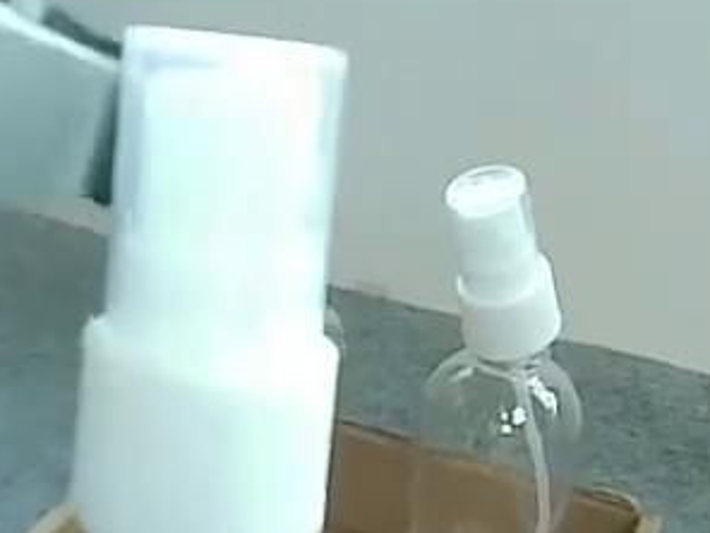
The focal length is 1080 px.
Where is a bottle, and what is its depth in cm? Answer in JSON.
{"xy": [500, 406], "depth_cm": 26.4}
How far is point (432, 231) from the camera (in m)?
0.484
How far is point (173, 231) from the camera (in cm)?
8.4
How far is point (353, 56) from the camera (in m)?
0.462
